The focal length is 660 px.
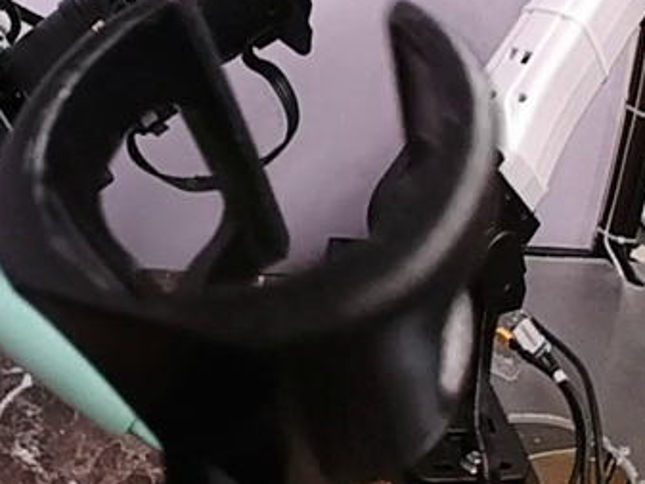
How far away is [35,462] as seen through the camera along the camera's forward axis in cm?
31.0

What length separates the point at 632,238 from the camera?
2.046 ft

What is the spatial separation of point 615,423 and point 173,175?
40.7 centimetres

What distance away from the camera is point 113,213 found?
57.5cm

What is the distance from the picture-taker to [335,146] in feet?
1.900

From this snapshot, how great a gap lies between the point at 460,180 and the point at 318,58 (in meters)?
0.521

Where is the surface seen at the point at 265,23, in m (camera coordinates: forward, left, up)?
(0.229, 0.019, 0.079)

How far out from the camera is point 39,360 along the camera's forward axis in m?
0.227

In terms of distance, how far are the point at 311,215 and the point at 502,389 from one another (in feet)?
0.841

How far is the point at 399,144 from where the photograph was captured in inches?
23.08

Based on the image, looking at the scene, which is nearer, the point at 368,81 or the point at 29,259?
the point at 29,259

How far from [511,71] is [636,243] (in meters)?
0.417

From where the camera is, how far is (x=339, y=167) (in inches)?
23.15

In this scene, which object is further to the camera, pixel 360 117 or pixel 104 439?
pixel 360 117

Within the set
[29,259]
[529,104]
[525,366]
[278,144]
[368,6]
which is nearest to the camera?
[29,259]

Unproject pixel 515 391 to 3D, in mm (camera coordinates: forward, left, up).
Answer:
(419, -131, -97)

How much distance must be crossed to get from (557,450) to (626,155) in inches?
13.46

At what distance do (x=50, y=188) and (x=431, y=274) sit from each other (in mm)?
33

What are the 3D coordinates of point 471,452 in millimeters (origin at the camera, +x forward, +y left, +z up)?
(349, -86, -115)

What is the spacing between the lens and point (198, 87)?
77mm

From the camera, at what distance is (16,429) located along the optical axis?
33.0 centimetres

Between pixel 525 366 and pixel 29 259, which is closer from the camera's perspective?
pixel 29 259

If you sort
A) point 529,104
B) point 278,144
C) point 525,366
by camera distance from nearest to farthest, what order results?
point 529,104
point 525,366
point 278,144
